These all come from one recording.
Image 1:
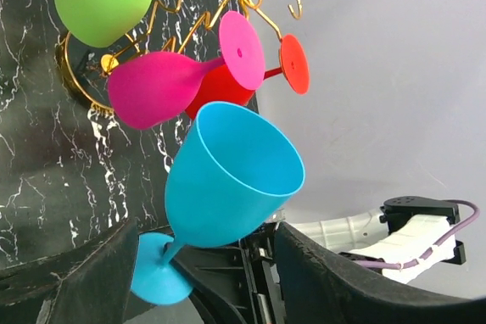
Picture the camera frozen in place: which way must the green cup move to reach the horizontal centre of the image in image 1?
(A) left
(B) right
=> (B)
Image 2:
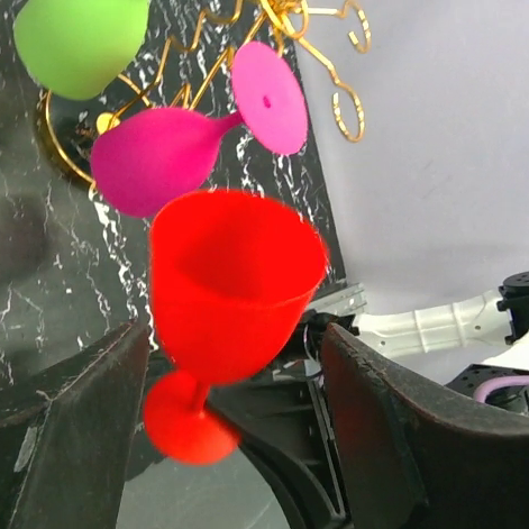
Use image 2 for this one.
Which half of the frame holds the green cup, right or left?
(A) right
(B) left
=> (B)
